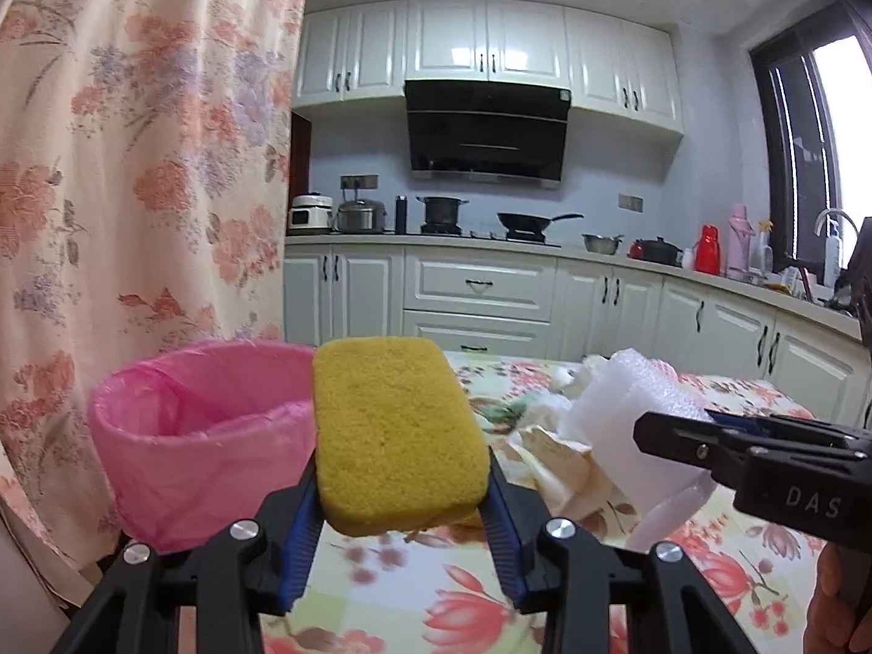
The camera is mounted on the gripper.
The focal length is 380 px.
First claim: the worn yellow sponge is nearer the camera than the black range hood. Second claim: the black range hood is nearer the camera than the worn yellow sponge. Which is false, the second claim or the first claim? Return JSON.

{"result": "the second claim"}

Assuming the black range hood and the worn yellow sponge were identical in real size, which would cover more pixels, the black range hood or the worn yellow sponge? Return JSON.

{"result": "the worn yellow sponge"}

